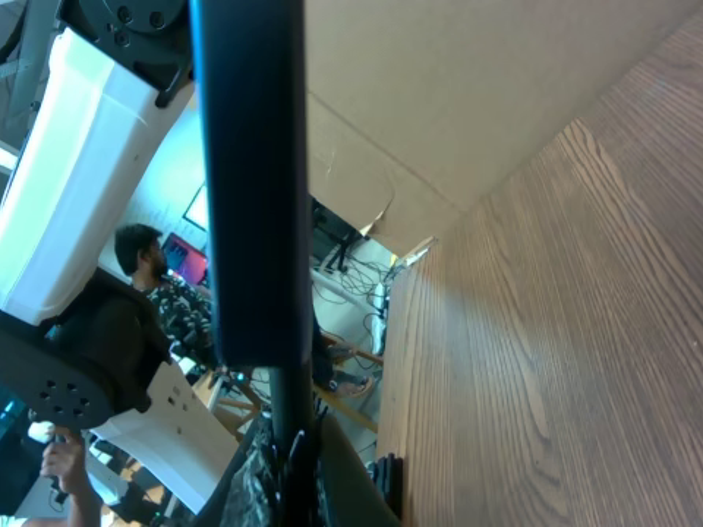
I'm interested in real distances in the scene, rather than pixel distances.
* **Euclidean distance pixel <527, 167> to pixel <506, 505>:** 53.9cm
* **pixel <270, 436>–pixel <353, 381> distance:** 331.1cm
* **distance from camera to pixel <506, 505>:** 45.4cm
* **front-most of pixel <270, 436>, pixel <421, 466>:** Pixel <270, 436>
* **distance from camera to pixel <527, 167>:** 80.5cm
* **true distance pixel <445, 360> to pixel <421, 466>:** 15.1cm
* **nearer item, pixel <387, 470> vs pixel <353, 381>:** Pixel <387, 470>
